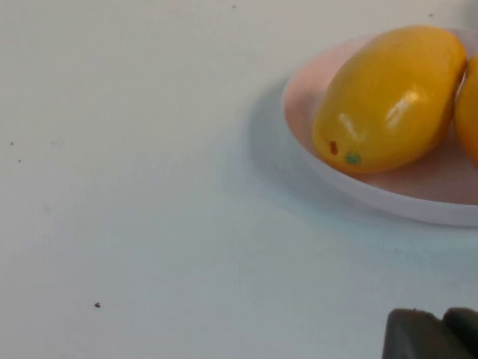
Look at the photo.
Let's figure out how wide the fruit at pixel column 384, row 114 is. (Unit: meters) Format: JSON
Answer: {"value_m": 0.061}
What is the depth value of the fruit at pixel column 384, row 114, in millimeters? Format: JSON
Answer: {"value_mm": 296}
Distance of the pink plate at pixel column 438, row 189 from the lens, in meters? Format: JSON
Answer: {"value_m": 0.319}
